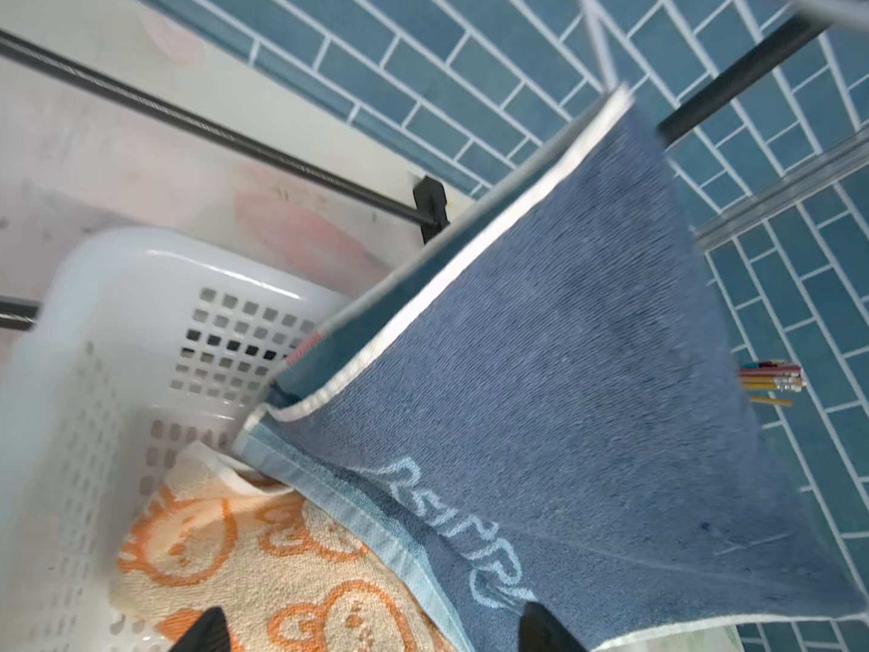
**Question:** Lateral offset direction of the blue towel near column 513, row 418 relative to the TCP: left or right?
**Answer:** right

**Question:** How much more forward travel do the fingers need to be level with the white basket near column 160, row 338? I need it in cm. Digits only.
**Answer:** 12.6

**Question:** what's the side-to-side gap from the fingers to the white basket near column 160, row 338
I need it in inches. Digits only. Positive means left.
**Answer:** 4.2

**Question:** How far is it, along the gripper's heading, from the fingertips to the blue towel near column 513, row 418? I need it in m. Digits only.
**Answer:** 0.074

